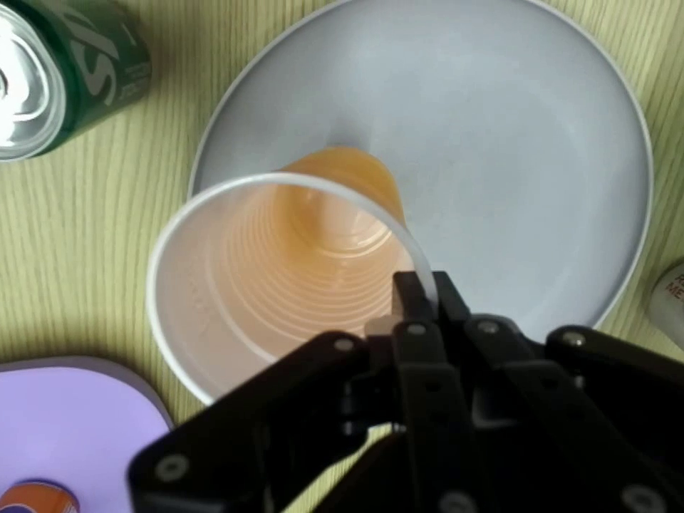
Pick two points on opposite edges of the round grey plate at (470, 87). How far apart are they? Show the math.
Actual span ≈ 24.1 cm
Edge pixels: (260, 53), (648, 217)
Apparent span = √((648 − 260)² + (217 − 53)²) = 421 px
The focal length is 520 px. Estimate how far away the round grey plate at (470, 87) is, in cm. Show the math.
Depth = focal length × actual span ÷ apparent span = 520 × 24.1 ÷ 421 = 29.8 cm
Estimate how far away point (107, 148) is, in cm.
29.1
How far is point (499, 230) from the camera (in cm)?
31.5
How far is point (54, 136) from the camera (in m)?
0.18
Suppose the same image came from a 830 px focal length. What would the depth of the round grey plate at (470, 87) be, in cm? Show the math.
Depth = focal length × actual span ÷ apparent span = 830 × 24.1 ÷ 421 = 47.5 cm
